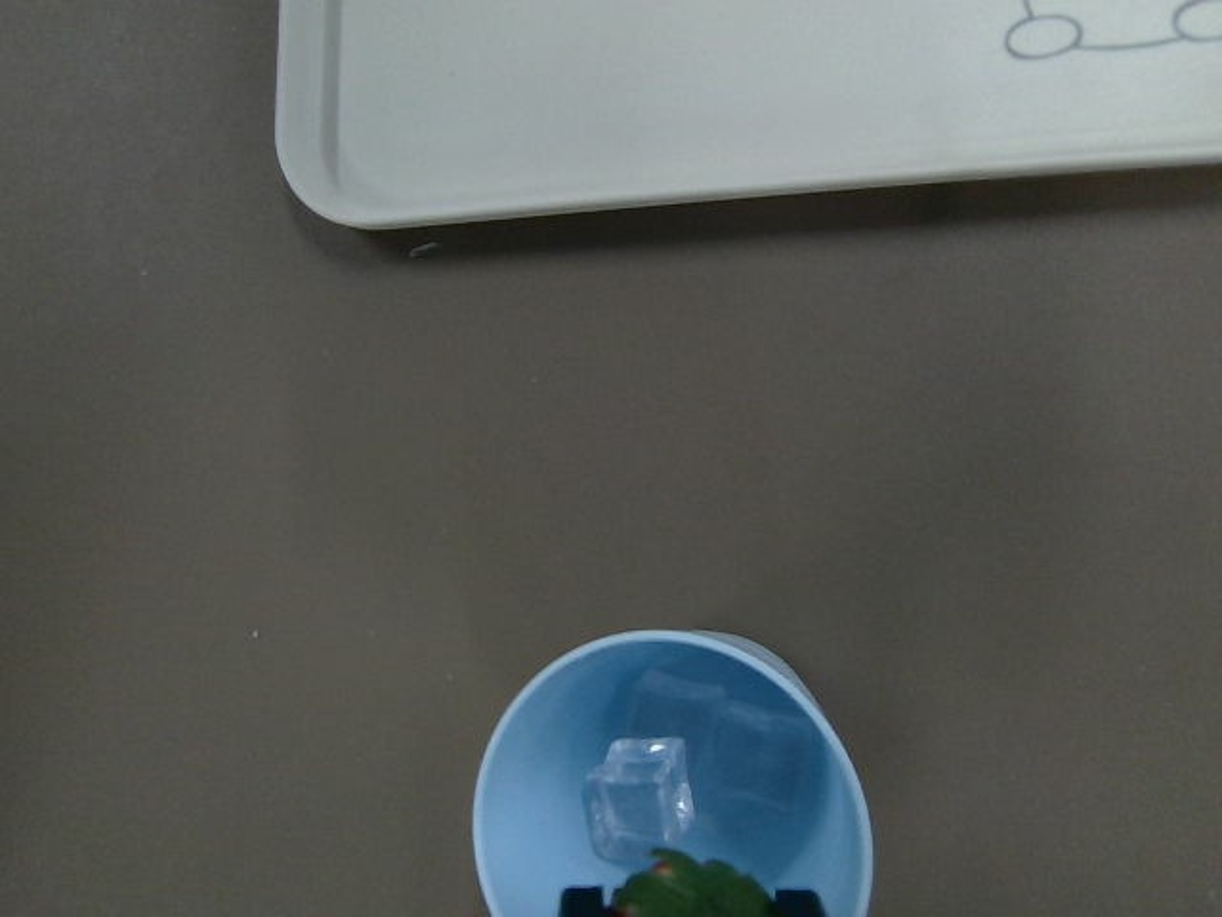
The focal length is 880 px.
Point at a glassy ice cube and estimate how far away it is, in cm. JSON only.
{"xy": [760, 753], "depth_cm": 23.3}
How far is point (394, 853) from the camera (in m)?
0.27
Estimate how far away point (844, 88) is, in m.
0.25
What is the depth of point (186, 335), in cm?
29.7
